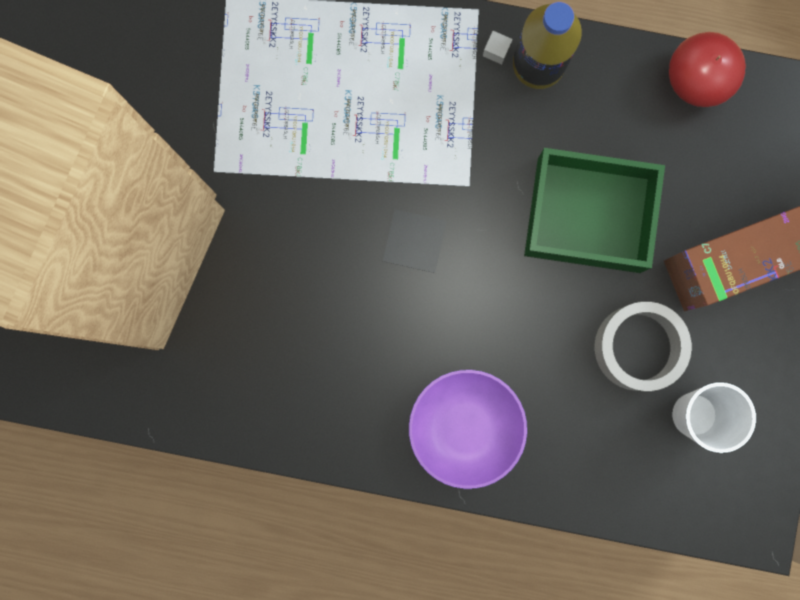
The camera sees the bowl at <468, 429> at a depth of 1.23 meters.
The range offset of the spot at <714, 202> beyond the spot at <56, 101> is 0.48 meters.
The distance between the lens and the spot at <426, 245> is 1.25 meters.
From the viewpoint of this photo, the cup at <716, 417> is 1.23 meters away.
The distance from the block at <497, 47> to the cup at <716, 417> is 0.49 meters.
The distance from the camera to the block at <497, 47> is 1.24 meters.
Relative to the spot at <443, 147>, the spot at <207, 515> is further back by 0.77 meters.
